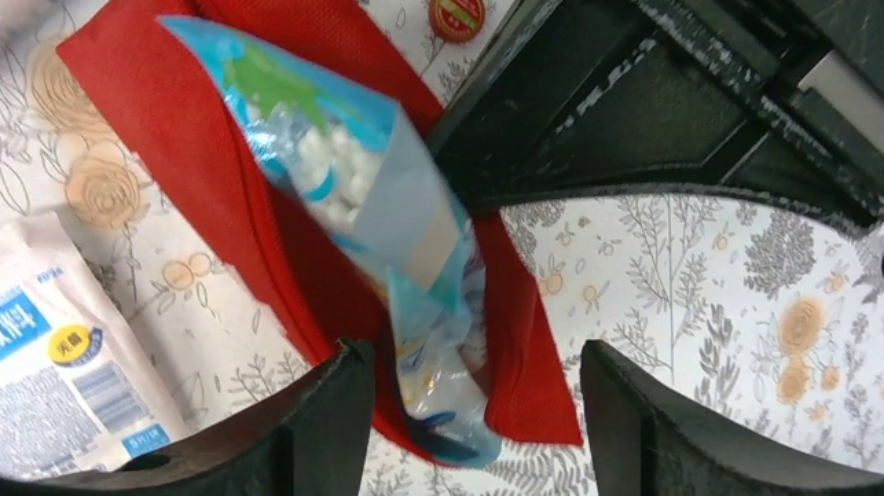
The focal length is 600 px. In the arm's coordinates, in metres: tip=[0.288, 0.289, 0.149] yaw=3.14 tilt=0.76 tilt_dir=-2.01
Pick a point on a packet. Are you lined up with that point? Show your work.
Packet: pixel (30, 397)
Spot straight below the gripper: (465, 344)
Offset right in the image ≈ -0.134 m
Offset up in the image ≈ -0.039 m
Image right, in the arm's axes = (cos(yaw), sin(yaw)) = (cos(3.14), sin(3.14)) = (-1.000, 0.002)
Image up, in the arm's axes = (-sin(yaw), cos(yaw)) = (-0.002, -1.000)
Move = offset right · image right + offset up · image up = -0.134 · (-1.000, 0.002) + (-0.039) · (-0.002, -1.000) = (0.134, 0.039) m
New position = tip + move = (0.288, 0.289) + (0.134, 0.039) = (0.422, 0.328) m
Length of the move = √(0.134² + 0.039²) = 0.140 m
Lined up (within 0.02 m)? 0.140 ≥ 0.02, so no
